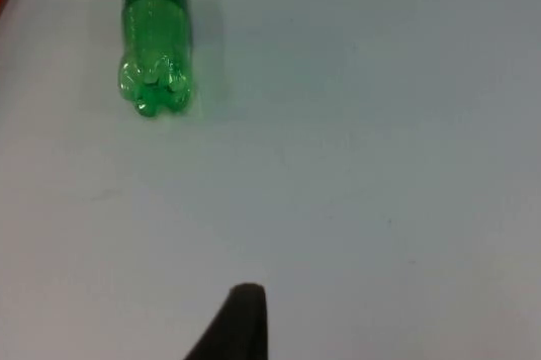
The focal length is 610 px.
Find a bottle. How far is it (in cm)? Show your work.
Pixel: (156, 78)
Endpoints: (122, 23), (189, 23)
Span in pixels = 189 − 122 = 67 px
Physical span ≈ 6.0 cm
Distance = focal length × physical span ÷ span in pixels = 610 × 6.0 ÷ 67 = 54.6 cm
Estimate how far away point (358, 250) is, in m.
0.45
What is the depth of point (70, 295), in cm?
43.8
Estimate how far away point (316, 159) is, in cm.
51.0
